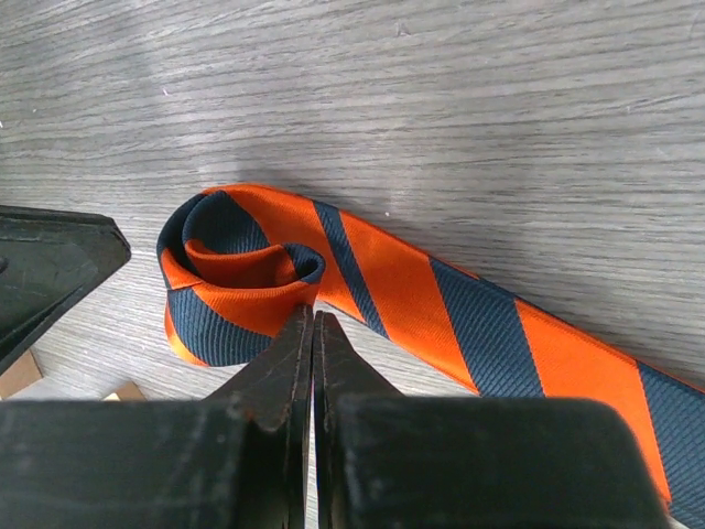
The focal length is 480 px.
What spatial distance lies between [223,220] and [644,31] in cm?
11.9

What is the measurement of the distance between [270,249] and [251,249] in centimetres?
1.3

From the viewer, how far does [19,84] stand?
0.214 meters

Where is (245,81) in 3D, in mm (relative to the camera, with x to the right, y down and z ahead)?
(-36, -61, 155)

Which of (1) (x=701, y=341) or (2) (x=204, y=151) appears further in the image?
(2) (x=204, y=151)

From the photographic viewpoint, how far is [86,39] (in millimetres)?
182

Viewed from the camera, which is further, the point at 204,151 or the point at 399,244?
the point at 204,151

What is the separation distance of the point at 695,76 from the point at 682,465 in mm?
94

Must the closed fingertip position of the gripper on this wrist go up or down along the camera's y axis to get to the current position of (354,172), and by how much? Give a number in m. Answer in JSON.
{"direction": "up", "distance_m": 0.046}

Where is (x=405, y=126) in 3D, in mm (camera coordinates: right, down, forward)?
(15, -39, 137)

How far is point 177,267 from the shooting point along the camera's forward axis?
136 mm

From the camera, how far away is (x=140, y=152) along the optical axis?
0.192 m

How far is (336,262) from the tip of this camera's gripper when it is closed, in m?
0.020

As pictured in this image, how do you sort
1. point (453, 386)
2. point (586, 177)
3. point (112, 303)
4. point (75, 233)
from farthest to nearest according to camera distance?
point (112, 303) → point (453, 386) → point (75, 233) → point (586, 177)

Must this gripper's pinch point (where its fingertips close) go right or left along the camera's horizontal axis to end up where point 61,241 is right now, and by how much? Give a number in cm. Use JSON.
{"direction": "left", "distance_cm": 7.6}

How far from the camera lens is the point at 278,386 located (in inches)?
3.32

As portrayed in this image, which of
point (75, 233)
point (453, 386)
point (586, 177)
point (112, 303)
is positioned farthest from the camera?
point (112, 303)

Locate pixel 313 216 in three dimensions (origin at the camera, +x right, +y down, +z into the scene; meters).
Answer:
(-0.013, -0.015, 0.150)

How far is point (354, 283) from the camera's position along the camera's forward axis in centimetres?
15.2

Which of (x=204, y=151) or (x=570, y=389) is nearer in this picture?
(x=570, y=389)

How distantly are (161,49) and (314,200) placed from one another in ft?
0.267

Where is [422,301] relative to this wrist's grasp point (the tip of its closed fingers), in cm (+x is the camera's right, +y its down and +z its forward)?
(3.3, -0.6, -0.7)

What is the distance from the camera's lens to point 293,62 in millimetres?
145

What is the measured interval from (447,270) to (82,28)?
6.72 inches

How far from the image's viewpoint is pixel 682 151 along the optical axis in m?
0.110

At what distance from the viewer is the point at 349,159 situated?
0.149m

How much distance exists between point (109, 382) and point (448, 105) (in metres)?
0.261
